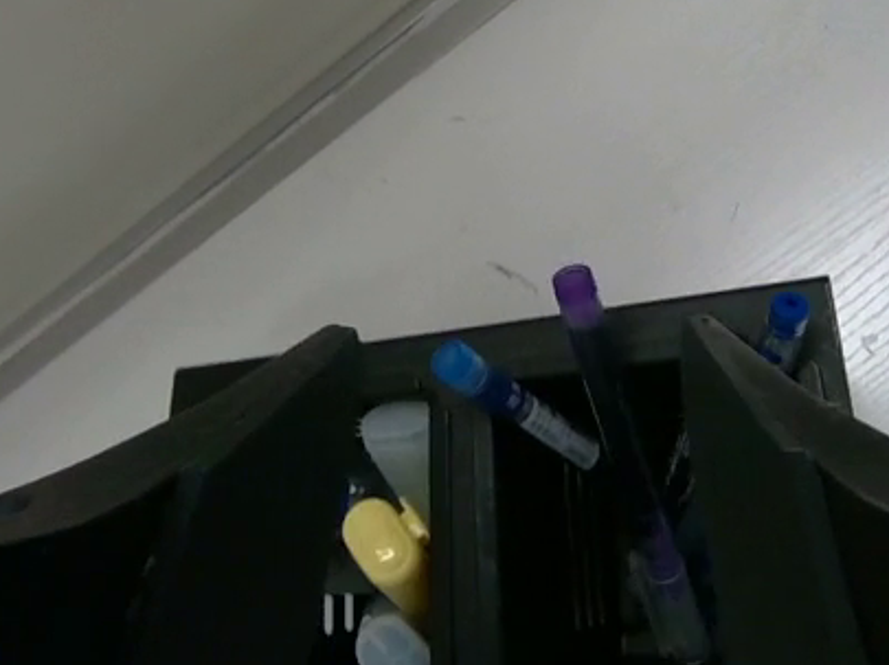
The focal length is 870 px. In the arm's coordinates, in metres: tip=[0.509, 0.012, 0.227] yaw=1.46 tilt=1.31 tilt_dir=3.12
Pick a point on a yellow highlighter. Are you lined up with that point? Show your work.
Yellow highlighter: at (383, 545)
Going straight down, the gripper lands at: (634, 422)
Gap right in the picture ≈ -0.060 m
Gap up in the picture ≈ -0.027 m
Picture right, in the arm's axes = (cos(yaw), sin(yaw)) = (cos(1.46), sin(1.46)) = (0.111, 0.994)
Picture up, in the arm's axes = (-sin(yaw), cos(yaw)) = (-0.994, 0.111)
Move = gap right · picture right + gap up · picture up = -0.060 · (0.111, 0.994) + (-0.027) · (-0.994, 0.111) = (0.020, -0.063) m
Goal = tip + move = (0.509, 0.012) + (0.020, -0.063) = (0.529, -0.051) m
Length of the move = √(0.020² + (-0.063)²) = 0.066 m
Lined up (within 0.02 m)? 0.066 ≥ 0.02, so no
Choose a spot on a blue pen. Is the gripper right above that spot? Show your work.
Blue pen: at (455, 363)
Going straight down, the gripper lands at: (634, 422)
Gap right in the picture ≈ -0.034 m
Gap up in the picture ≈ 0.011 m
Picture right, in the arm's axes = (cos(yaw), sin(yaw)) = (cos(1.46), sin(1.46)) = (0.111, 0.994)
Picture up, in the arm's axes = (-sin(yaw), cos(yaw)) = (-0.994, 0.111)
Move = gap right · picture right + gap up · picture up = -0.034 · (0.111, 0.994) + 0.011 · (-0.994, 0.111) = (-0.015, -0.033) m
Goal = tip + move = (0.509, 0.012) + (-0.015, -0.033) = (0.494, -0.021) m
Length of the move = √((-0.015)² + (-0.033)²) = 0.036 m
Lined up (within 0.02 m)? 0.036 ≥ 0.02, so no
